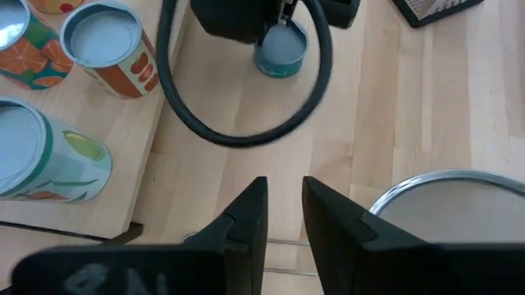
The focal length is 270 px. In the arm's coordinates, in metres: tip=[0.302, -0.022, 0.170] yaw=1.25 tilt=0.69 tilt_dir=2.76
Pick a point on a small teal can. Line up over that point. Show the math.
Small teal can: pixel (280, 54)
Where the gripper would land: (263, 219)
Error right in the picture ≈ 0.017 m
Error up in the picture ≈ 0.176 m
Picture right, in the arm's axes = (cos(yaw), sin(yaw)) = (cos(1.25), sin(1.25)) = (0.315, 0.949)
Picture up, in the arm's axes = (-sin(yaw), cos(yaw)) = (-0.949, 0.315)
Move = error right × picture right + error up × picture up = 0.017 × (0.315, 0.949) + 0.176 × (-0.949, 0.315) = (-0.162, 0.072) m
New position = tip + move = (0.302, -0.022) + (-0.162, 0.072) = (0.140, 0.050) m
Distance to move = √((-0.162)² + 0.072²) = 0.177 m
Lined up to begin with (within 0.02 m)? 0.177 ≥ 0.02, so no
